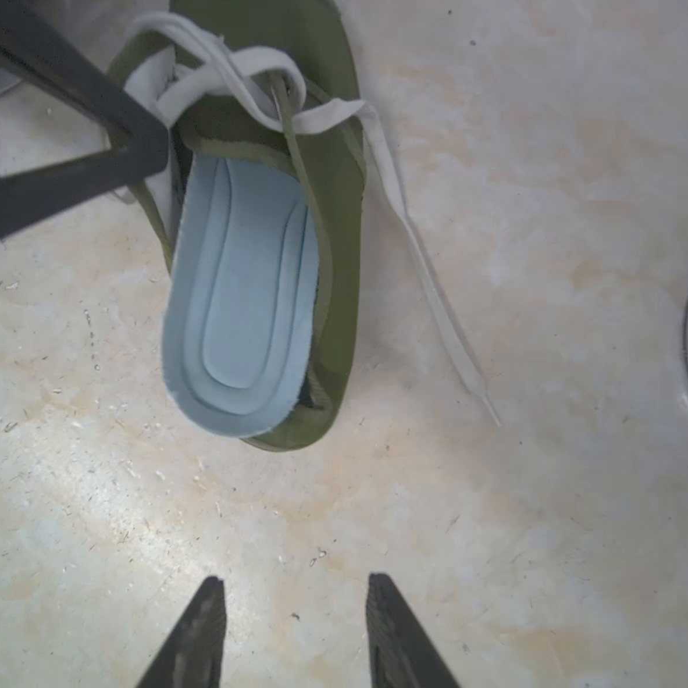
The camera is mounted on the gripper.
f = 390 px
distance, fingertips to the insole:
0.10 metres.
